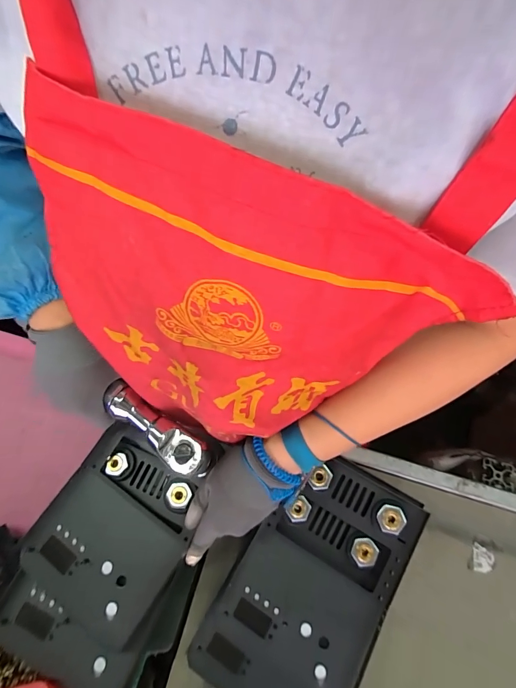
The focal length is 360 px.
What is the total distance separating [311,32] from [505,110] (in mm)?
80

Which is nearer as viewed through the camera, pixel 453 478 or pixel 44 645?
pixel 44 645

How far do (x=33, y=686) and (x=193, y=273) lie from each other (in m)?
0.402

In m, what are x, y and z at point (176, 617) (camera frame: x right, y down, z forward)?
(-0.091, 0.307, 0.407)

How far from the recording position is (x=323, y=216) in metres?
0.163

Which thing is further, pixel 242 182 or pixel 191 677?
pixel 191 677

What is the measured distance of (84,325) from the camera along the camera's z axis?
0.292 m

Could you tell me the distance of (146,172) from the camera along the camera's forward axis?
0.582 feet

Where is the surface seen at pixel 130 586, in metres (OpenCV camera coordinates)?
(-0.127, 0.241, 0.359)

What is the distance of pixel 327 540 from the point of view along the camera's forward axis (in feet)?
1.360

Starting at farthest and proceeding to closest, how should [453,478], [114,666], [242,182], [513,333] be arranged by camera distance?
[453,478], [114,666], [513,333], [242,182]

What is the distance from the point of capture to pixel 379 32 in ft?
0.442

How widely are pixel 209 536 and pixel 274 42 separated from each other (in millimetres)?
366

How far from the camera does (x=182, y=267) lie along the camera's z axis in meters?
0.197

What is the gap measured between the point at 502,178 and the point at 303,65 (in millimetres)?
95

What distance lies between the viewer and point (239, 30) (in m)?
0.146

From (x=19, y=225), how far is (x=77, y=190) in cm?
16.1

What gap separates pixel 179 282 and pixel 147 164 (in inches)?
2.36

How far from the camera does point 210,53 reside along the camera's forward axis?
6.17 inches

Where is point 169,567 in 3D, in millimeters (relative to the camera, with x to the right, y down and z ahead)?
(-89, 224, 362)

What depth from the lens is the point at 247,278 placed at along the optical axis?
0.630ft

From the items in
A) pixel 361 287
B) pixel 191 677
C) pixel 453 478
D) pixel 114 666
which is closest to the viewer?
pixel 361 287

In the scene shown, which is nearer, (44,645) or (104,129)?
(104,129)
